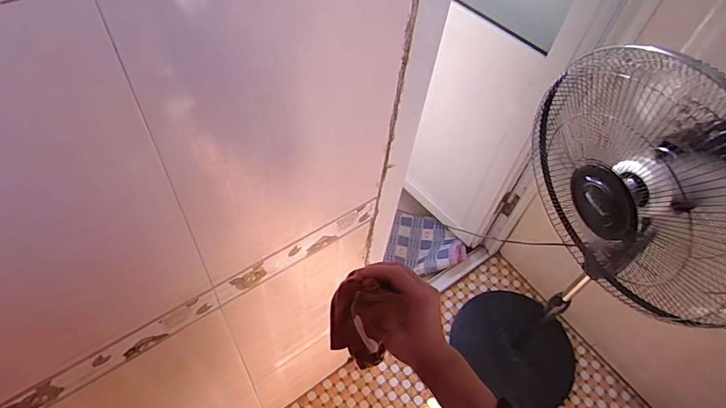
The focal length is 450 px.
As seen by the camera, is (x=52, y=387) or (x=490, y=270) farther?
(x=490, y=270)

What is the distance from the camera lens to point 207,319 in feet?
2.303

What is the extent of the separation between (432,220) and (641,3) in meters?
1.080

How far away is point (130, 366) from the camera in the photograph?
66.0 centimetres

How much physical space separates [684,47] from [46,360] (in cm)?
188.3

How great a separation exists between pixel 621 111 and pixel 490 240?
3.857ft

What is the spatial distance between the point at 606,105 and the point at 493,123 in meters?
0.806

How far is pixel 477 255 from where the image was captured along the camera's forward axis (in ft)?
5.739

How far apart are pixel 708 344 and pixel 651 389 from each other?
1.177 feet

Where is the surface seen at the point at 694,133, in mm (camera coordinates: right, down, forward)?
(427, -91, 585)

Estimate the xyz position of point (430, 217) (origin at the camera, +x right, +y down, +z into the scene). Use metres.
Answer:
(0.275, 0.054, 1.842)

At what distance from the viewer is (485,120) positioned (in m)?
1.435

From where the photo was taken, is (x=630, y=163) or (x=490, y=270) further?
(x=490, y=270)

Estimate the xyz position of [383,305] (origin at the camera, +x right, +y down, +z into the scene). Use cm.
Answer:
(2.1, 10.3, 46.1)

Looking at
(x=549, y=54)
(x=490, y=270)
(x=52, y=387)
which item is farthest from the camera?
(x=490, y=270)

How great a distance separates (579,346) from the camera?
5.178ft

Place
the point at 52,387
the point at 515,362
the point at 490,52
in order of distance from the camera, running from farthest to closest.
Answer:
the point at 515,362 > the point at 490,52 > the point at 52,387

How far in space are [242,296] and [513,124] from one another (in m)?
0.967

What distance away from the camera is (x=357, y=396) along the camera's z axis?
2.341 ft

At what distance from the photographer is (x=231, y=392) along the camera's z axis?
101.0cm

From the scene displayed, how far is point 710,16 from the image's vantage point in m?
1.300

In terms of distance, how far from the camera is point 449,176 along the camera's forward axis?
5.539 ft

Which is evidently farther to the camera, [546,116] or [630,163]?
[546,116]
